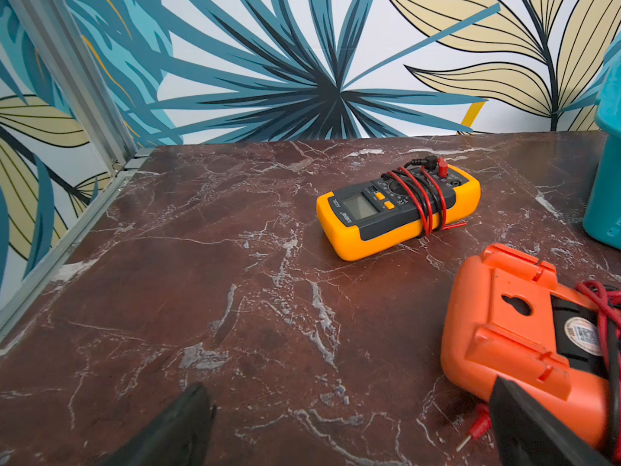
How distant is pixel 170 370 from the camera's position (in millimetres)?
205

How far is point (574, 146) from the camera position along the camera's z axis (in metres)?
0.36

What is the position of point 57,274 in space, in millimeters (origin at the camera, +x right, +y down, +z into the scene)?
(-207, 32, 276)

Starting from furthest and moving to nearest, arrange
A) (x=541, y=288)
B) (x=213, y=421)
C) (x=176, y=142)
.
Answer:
(x=176, y=142) > (x=213, y=421) > (x=541, y=288)

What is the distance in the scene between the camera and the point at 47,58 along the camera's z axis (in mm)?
370

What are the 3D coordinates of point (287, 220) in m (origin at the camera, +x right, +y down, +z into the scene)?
(-0.021, -0.012, 0.299)

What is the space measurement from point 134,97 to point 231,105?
0.408ft

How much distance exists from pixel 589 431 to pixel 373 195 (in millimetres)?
194

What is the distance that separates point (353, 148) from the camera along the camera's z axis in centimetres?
39.1

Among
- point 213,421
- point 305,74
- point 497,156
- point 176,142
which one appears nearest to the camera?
point 213,421

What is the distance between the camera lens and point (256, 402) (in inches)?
7.25

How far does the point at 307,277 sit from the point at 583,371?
0.18 metres

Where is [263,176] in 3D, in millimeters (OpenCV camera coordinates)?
(-53, -63, 358)

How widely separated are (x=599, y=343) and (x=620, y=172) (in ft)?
0.47

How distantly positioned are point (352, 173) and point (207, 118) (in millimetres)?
232

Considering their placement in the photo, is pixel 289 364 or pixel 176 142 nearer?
pixel 289 364

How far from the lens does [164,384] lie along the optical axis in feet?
0.65

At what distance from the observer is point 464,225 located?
10.63 inches

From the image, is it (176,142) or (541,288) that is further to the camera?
(176,142)

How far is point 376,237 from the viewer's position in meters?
0.23

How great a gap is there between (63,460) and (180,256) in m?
0.14

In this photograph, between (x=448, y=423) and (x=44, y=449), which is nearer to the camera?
(x=448, y=423)

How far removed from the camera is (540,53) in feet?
1.18
